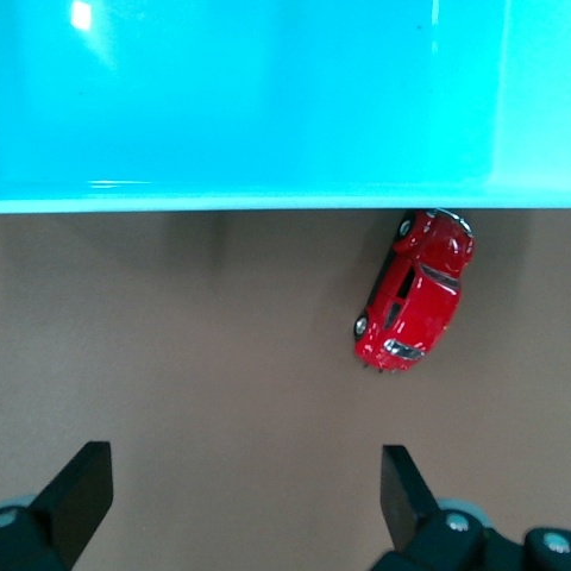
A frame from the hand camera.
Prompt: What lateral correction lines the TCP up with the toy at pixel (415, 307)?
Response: Right by 86 millimetres

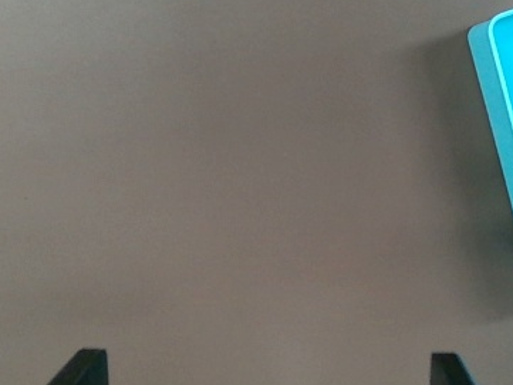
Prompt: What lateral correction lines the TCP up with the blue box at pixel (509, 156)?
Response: Right by 206 millimetres

